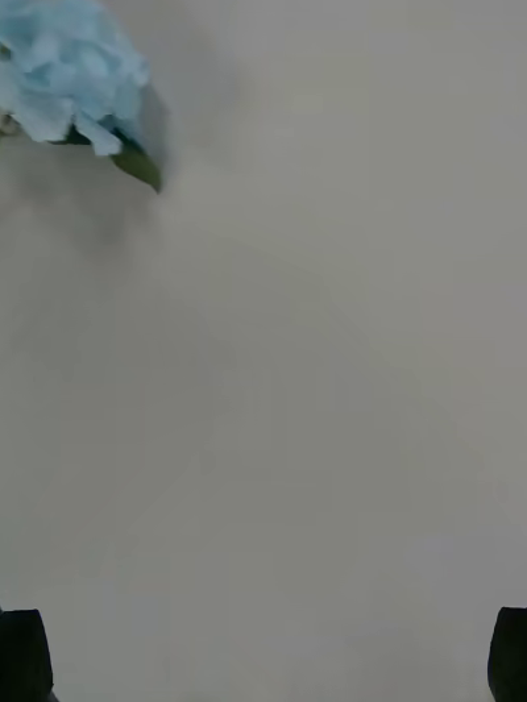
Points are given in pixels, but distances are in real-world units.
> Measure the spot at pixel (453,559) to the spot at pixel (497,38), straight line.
Just about 30.9 cm.
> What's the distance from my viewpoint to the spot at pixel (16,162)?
Close to 42.2 cm.
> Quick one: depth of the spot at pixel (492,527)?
Roughly 30.8 cm from the viewpoint.
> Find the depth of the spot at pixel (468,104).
The spot at pixel (468,104) sits about 30.8 cm away.
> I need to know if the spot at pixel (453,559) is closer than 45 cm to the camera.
yes
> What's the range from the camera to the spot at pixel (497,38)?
Estimated at 30.2 cm.
